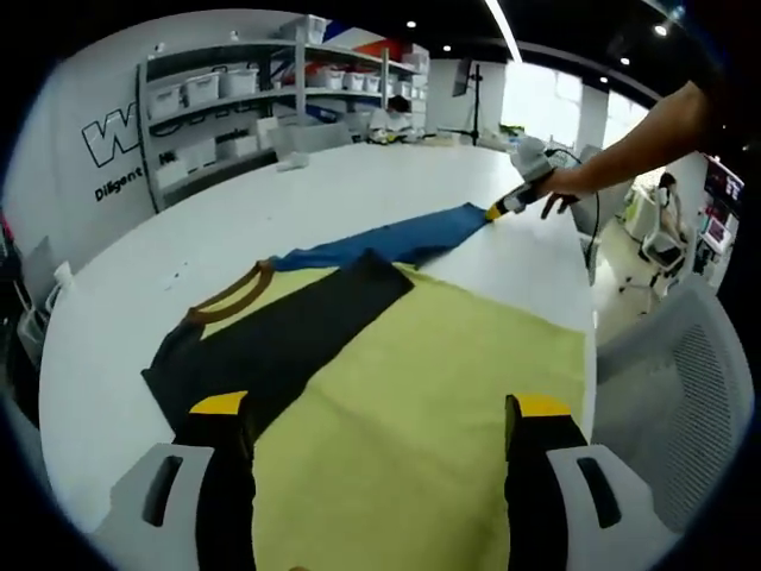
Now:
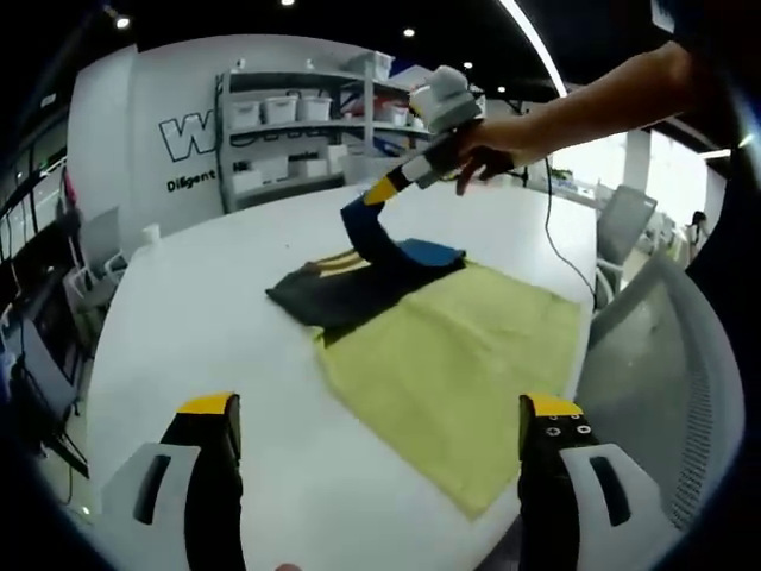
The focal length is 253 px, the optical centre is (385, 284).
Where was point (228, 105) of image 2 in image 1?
[147, 94]
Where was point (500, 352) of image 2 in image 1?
[478, 473]
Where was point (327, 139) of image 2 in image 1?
[257, 113]
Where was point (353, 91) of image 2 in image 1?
[285, 58]
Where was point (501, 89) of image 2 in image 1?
[446, 48]
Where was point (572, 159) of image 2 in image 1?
[521, 116]
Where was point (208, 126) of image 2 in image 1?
[130, 121]
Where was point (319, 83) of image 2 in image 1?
[246, 55]
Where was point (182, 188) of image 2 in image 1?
[110, 194]
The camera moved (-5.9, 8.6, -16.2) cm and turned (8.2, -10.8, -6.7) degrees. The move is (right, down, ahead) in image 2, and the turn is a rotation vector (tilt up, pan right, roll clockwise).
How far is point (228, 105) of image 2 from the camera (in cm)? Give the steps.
Match in image 1: (147, 94)
Lens distortion: too large to triangulate
Depth by eye ≈ 131.3 cm
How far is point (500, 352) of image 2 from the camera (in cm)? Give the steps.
Match in image 1: (478, 473)
Lens distortion: too large to triangulate
Depth by eye ≈ 26.6 cm
